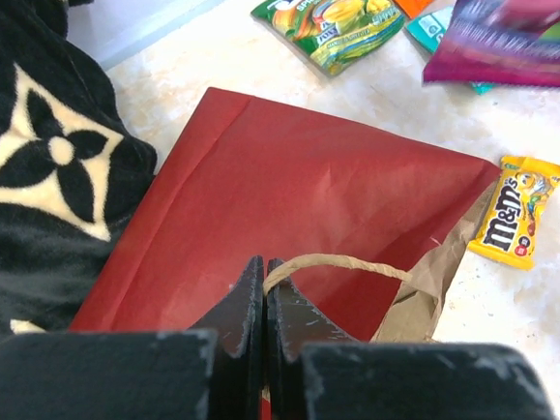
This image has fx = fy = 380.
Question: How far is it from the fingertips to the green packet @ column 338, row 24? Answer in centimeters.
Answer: 40.7 centimeters.

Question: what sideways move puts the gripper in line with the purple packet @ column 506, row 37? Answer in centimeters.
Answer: Right: 15.9 centimeters.

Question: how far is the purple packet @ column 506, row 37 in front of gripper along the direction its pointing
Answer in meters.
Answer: 0.175 meters.

